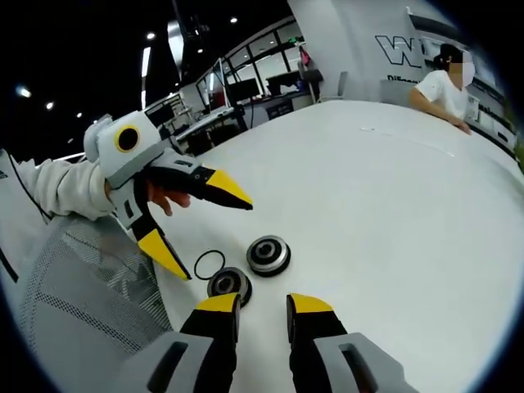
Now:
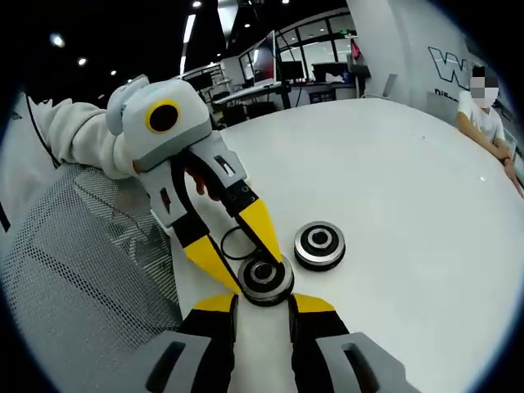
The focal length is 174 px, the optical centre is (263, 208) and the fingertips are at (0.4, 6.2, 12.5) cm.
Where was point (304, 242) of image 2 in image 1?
[254, 255]
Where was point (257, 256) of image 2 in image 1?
[221, 273]
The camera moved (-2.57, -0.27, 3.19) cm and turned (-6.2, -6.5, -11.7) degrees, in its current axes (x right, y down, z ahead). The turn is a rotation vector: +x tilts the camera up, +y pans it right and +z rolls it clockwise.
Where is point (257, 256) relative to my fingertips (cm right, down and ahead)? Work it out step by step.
Match in image 1: (221, 273)
Lens distortion: too large to triangulate
Depth ~ 13.4 cm
Right of the camera = (x - centre x) * depth / focal length = (257 - 263) * 13.4 / 174 = -0.5 cm
Down from the camera = (y - centre y) * depth / focal length = (256 - 208) * 13.4 / 174 = 3.7 cm
Offset = (right, down, depth) - fingertips = (-0.5, 3.7, 13.4) - (0.4, 6.2, 12.5) = (-0.9, -2.5, 0.9) cm
Would the fingertips close on that exact spot? no
